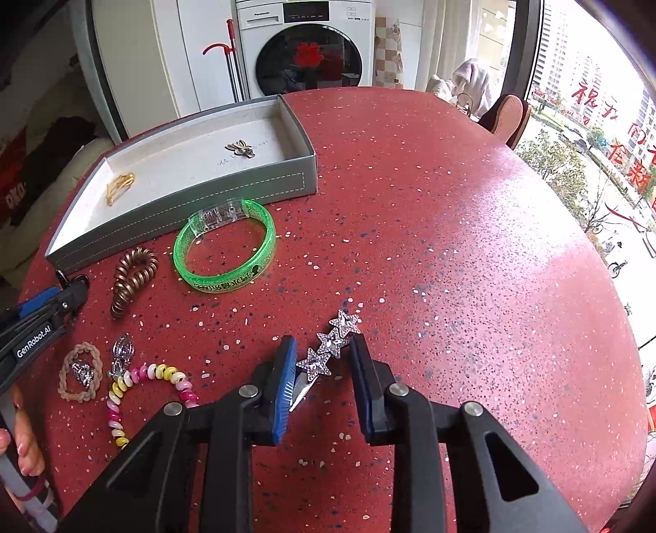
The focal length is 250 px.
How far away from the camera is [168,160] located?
9.96 inches

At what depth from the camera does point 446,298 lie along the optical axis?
143 millimetres

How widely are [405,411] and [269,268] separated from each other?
0.392 feet

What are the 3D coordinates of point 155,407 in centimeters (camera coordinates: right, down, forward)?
(-9.6, 7.4, 10.9)

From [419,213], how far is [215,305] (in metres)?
0.162

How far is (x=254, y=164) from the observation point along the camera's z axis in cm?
22.1

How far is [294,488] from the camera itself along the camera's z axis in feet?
0.294

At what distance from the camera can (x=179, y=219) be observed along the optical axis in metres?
0.174

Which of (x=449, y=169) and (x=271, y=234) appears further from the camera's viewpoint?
(x=449, y=169)

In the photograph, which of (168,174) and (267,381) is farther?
(168,174)

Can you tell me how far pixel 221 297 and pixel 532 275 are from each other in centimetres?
23.1

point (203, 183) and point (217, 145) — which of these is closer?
point (203, 183)

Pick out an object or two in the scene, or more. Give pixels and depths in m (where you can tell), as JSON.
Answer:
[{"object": "silver clip", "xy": [121, 353], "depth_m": 0.120}, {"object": "green bangle", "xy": [224, 250]}, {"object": "brown spiral hair tie", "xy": [133, 279]}, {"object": "braided tan band", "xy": [80, 371]}]

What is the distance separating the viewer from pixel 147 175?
24.0cm

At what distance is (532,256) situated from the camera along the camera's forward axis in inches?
6.24

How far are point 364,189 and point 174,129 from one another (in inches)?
11.29

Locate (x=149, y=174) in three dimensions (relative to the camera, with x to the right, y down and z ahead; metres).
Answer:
(-0.211, -0.130, 0.239)

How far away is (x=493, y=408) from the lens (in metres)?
0.103
